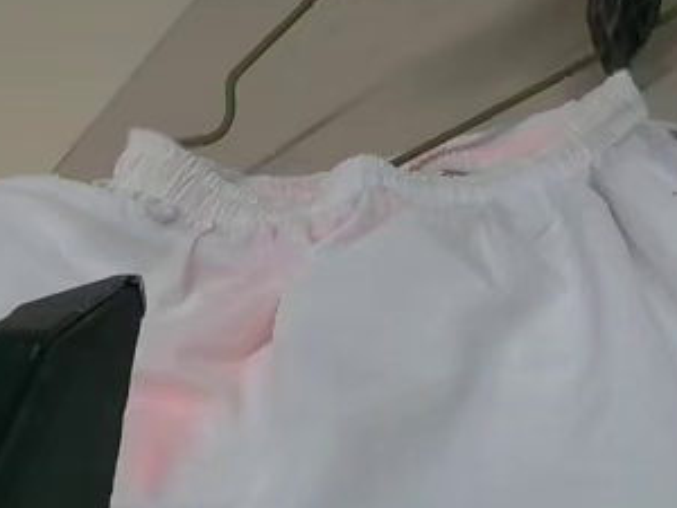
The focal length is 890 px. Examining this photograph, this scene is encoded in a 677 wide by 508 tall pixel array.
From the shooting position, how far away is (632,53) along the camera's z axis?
43.7 cm

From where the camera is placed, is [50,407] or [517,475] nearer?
[50,407]

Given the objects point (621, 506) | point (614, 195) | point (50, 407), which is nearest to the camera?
point (50, 407)

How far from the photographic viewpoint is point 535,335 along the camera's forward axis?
320 millimetres

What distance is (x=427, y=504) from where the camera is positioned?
0.903ft

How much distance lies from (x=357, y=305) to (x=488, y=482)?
95 millimetres

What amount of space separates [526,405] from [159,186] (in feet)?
0.721

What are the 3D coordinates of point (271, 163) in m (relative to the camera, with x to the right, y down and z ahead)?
(-0.034, -0.046, 0.462)

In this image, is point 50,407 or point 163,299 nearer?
point 50,407

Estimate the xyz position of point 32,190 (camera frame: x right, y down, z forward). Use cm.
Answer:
(-15.0, -3.1, 44.3)

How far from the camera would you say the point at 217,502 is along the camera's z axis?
0.291 m

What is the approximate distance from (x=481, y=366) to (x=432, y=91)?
0.212 metres

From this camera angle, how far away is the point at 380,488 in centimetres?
28.2

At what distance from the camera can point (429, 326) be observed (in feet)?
1.095

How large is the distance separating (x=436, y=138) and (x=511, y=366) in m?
0.169

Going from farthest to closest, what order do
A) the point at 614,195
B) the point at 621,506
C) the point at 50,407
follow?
the point at 614,195, the point at 621,506, the point at 50,407

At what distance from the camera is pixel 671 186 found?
1.203 ft

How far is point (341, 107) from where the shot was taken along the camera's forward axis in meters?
0.489

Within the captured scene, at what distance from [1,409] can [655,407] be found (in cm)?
25.4

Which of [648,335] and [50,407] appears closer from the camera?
[50,407]

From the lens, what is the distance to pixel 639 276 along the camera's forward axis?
0.331 metres

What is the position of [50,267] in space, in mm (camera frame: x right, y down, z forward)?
(-129, 6, 405)

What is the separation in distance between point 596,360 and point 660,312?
0.031 m
